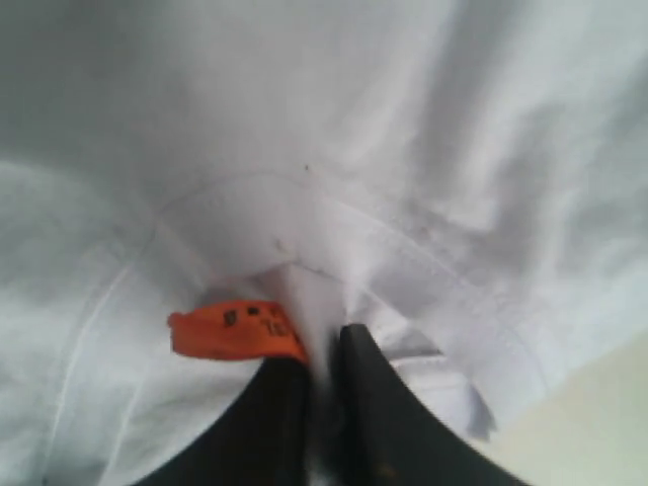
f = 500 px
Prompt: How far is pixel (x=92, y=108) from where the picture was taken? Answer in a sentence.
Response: In camera coordinates, pixel (x=92, y=108) has a depth of 0.108 meters.

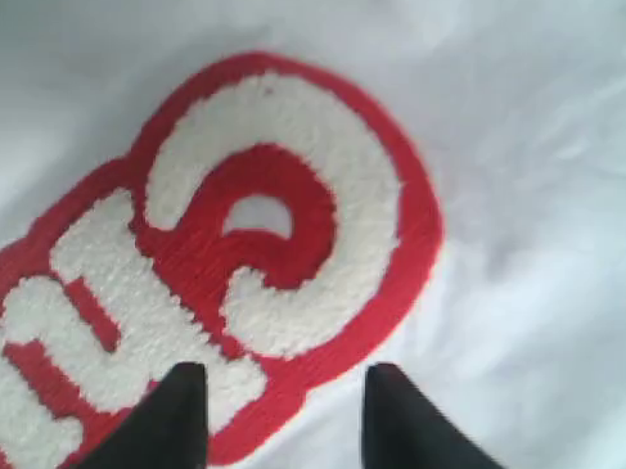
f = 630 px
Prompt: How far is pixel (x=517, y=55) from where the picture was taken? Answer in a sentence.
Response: In camera coordinates, pixel (x=517, y=55) has a depth of 0.177 meters.

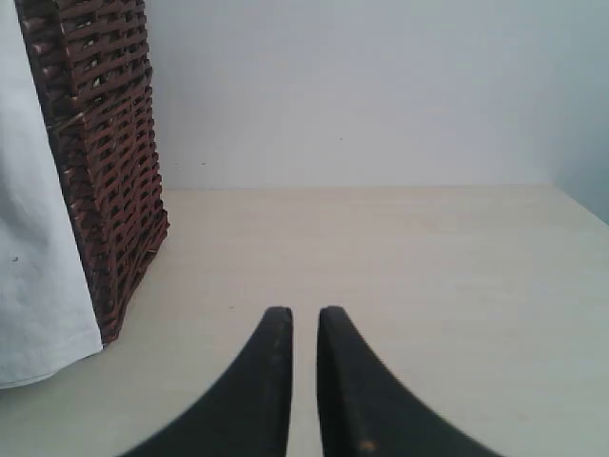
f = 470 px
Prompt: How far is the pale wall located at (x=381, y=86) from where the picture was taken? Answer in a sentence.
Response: In camera coordinates, the pale wall located at (x=381, y=86) has a depth of 0.667 meters.

